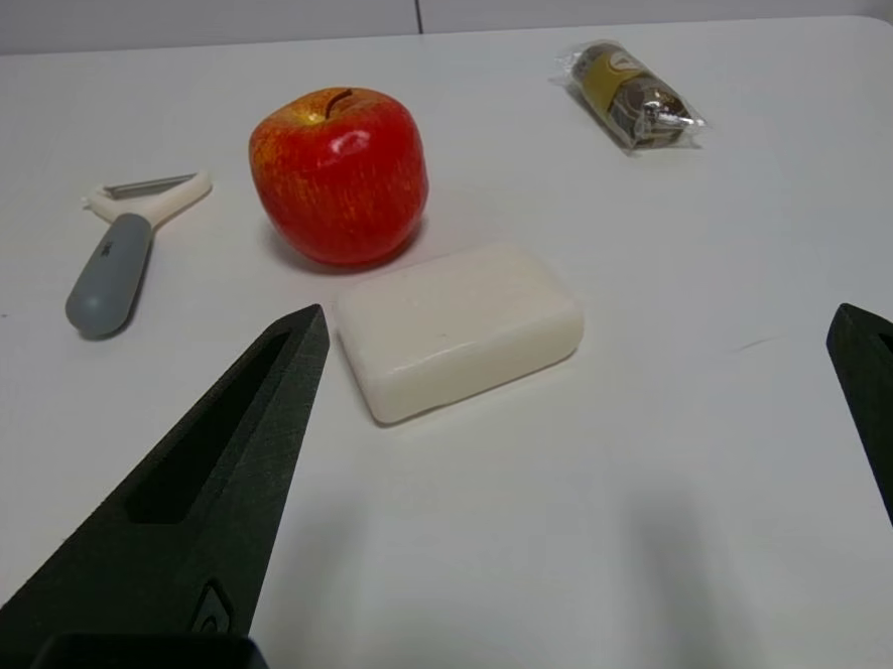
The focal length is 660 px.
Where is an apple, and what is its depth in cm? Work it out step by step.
Position in the image: (340, 175)
Edges: (319, 89), (364, 268)
Size in pixels = √((364 − 319)² + (268 − 89)²) = 185 px
True size ≈ 8.6 cm
Distance from the camera = focal length × true size ÷ size in pixels = 660 × 8.6 ÷ 185 = 30.7 cm
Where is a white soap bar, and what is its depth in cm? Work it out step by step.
Position in the image: (459, 330)
Edges: (348, 364), (563, 286)
Size in pixels = √((563 − 348)² + (364 − 286)²) = 229 px
True size ≈ 9.3 cm
Distance from the camera = focal length × true size ÷ size in pixels = 660 × 9.3 ÷ 229 = 26.8 cm
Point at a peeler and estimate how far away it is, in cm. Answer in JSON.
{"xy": [122, 259], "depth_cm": 32.7}
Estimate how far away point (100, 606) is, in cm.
7.3
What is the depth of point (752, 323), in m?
0.29
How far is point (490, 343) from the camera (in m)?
0.26
